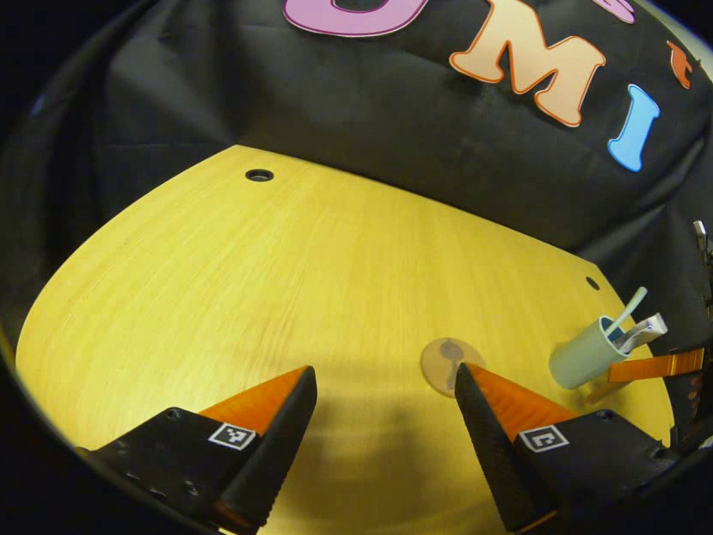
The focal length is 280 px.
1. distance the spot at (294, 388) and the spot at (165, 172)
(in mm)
669 mm
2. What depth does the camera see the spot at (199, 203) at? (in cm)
Looks like 36.2 cm.
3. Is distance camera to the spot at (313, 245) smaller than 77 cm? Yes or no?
Yes.
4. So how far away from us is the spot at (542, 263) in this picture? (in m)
Depth: 0.540 m.
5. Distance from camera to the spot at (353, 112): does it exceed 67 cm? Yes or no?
No.
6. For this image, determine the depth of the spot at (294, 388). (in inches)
4.8 in.
